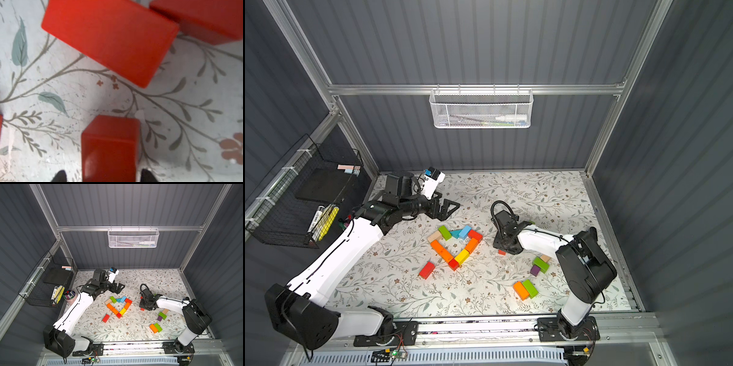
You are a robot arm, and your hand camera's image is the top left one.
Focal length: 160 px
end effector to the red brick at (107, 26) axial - 1.6cm
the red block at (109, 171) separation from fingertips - 1.8cm
